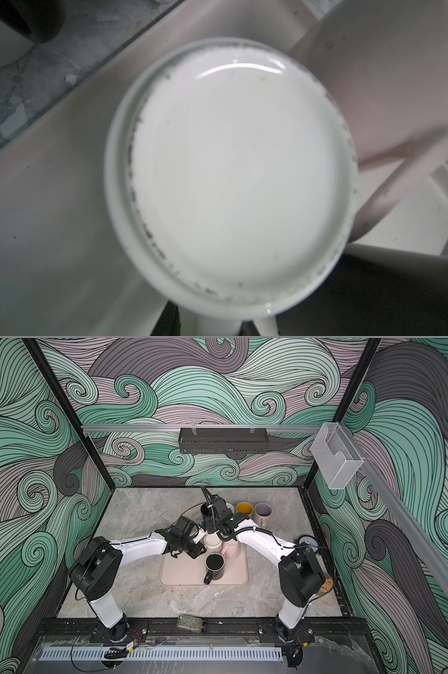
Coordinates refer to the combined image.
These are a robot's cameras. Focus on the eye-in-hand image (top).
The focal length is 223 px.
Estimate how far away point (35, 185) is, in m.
0.12
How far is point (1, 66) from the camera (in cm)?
13.0
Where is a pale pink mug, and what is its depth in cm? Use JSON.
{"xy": [388, 98], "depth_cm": 7.5}
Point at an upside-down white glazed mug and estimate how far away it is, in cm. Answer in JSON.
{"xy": [233, 184], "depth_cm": 6.0}
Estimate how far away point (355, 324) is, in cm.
9.2
